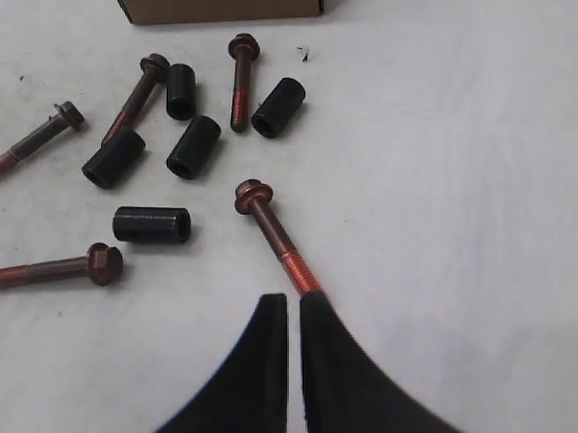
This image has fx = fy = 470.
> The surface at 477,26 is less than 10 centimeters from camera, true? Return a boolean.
false
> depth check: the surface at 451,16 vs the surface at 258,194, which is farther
the surface at 451,16
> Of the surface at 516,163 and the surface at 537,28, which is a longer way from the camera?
the surface at 537,28
